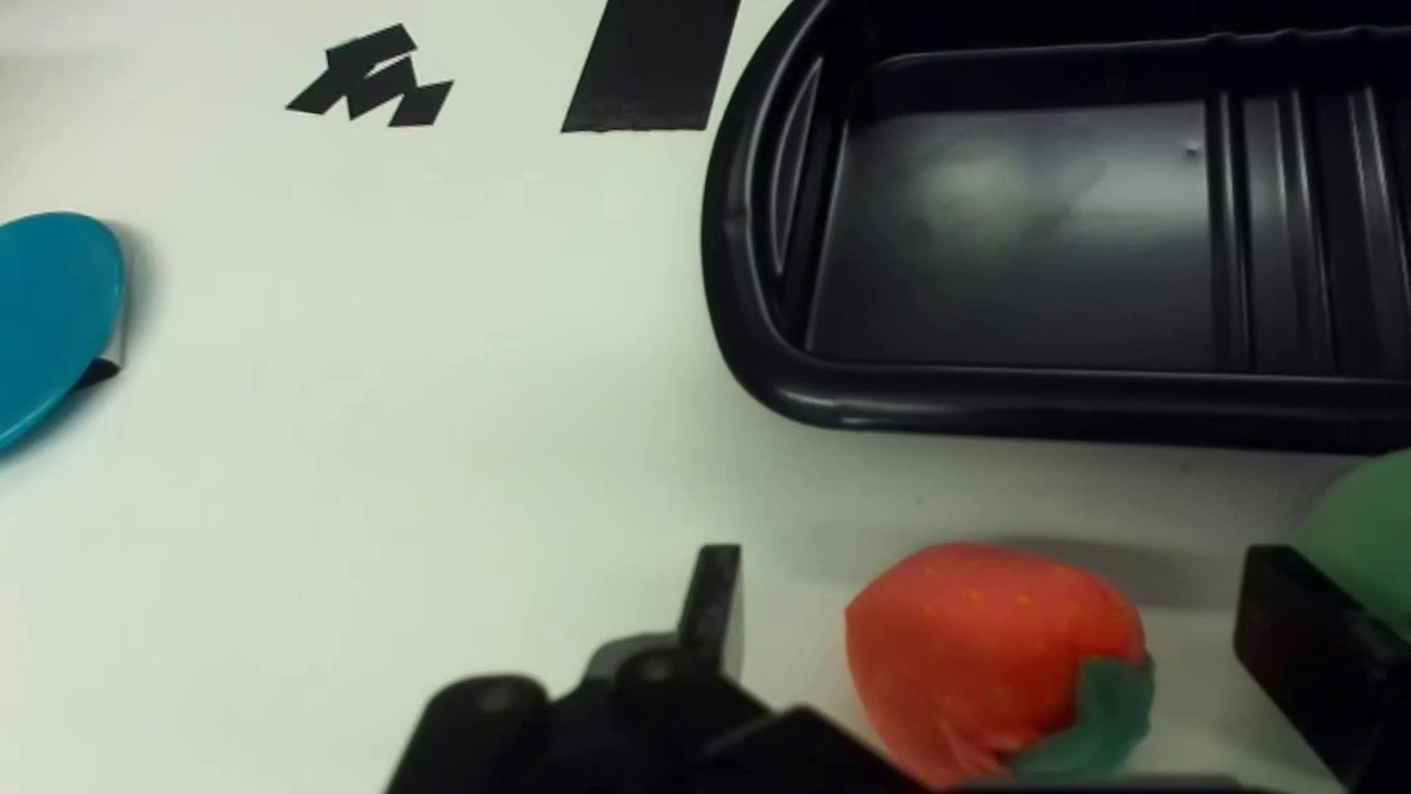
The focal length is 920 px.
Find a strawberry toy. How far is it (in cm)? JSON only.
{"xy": [994, 653], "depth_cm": 15.2}
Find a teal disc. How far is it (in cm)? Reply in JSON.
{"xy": [50, 315], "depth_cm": 29.0}
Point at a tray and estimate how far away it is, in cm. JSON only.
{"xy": [1007, 240], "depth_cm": 23.9}
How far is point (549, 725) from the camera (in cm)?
10.9
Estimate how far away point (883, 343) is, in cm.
23.3
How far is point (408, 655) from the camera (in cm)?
22.3
